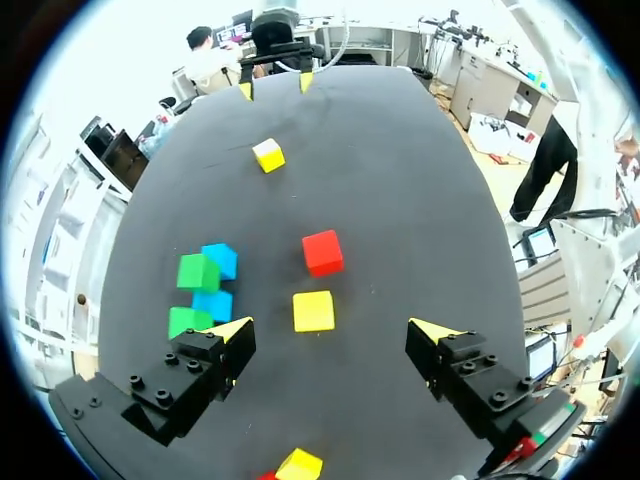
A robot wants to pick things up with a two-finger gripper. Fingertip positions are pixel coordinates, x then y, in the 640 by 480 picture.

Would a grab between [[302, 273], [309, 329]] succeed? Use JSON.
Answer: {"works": false, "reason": "finger_hits_object"}

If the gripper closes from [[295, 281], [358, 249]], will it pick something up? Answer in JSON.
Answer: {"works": true}

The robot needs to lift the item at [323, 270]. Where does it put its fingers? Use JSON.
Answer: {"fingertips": [[298, 264], [350, 251]]}

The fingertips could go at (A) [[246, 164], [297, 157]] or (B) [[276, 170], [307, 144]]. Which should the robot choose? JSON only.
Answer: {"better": "A", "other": "slips"}

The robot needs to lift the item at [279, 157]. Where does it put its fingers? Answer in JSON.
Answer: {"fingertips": [[253, 168], [286, 150]]}

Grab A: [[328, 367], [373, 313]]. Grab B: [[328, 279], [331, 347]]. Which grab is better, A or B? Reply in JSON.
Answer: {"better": "B", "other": "misses"}

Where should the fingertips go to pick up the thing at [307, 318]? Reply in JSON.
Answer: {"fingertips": [[288, 317], [346, 309]]}

